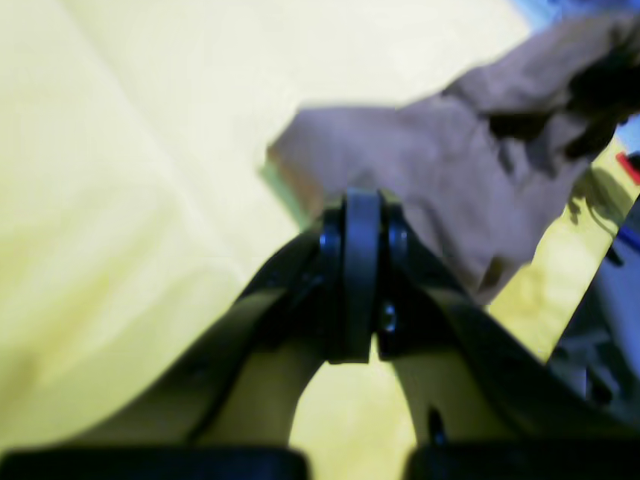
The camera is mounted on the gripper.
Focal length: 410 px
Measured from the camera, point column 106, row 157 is 0.19 m away.
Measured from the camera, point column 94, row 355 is 0.16 m away.
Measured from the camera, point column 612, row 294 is 1.10 m away.
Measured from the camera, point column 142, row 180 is 0.20 m away.
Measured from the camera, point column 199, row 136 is 0.22 m away.
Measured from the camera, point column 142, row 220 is 0.19 m away.
